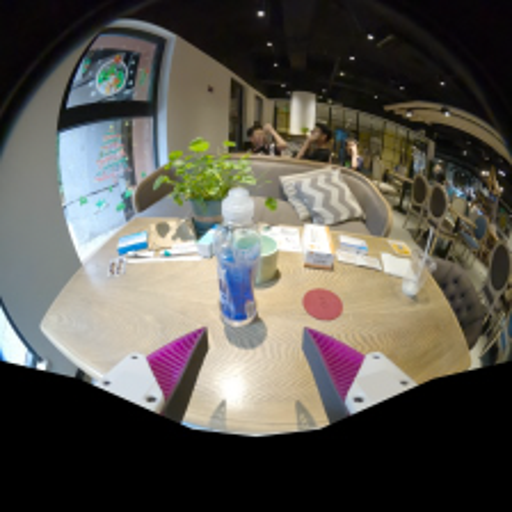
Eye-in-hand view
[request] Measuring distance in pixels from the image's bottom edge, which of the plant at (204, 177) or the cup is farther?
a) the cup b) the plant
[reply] b) the plant
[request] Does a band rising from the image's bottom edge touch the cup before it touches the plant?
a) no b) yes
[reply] b) yes
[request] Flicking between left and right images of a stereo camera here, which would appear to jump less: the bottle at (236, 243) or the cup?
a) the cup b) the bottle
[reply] a) the cup
